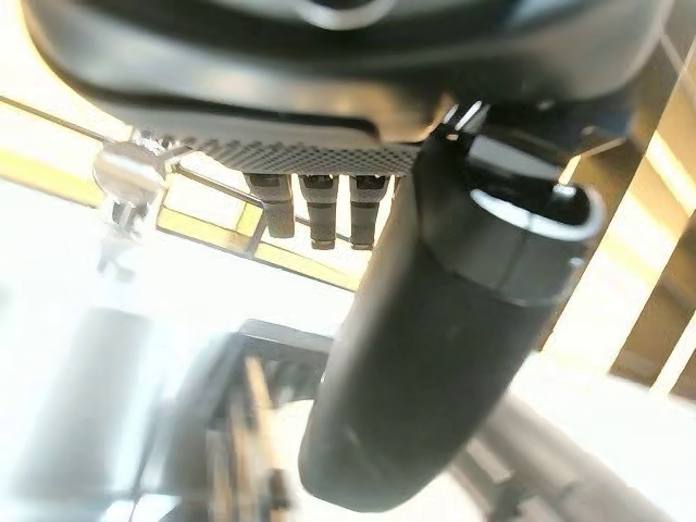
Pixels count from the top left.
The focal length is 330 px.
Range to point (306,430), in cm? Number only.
8.5
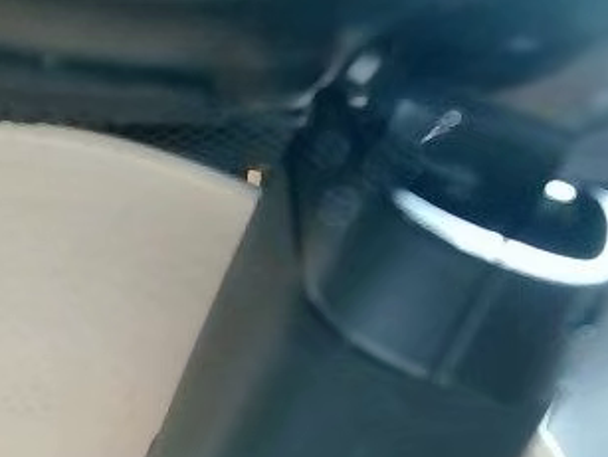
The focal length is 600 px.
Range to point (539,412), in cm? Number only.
5.7
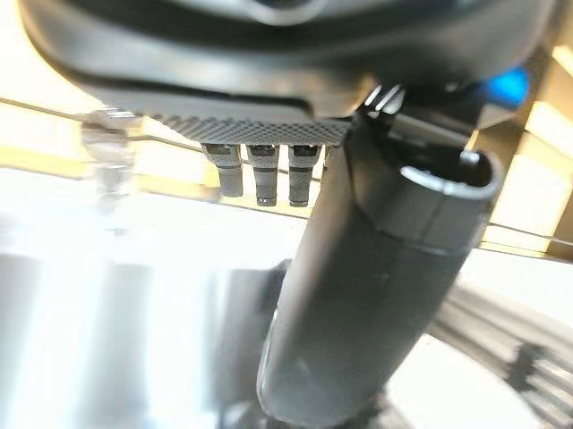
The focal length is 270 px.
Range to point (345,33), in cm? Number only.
4.0
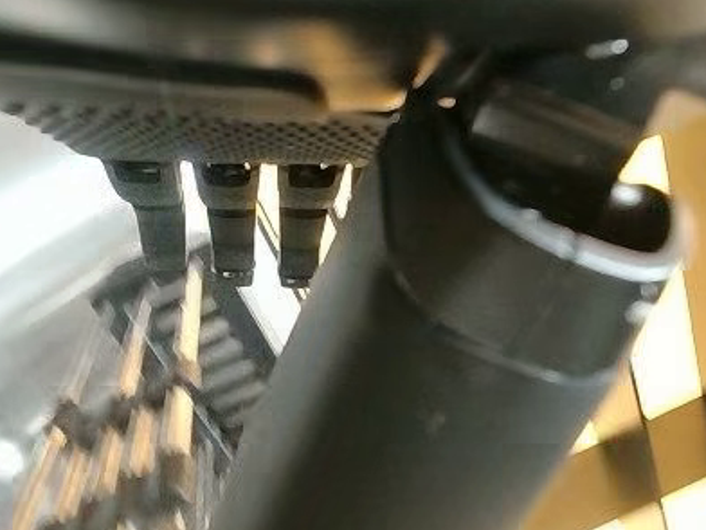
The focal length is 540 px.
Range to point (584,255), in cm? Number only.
4.9
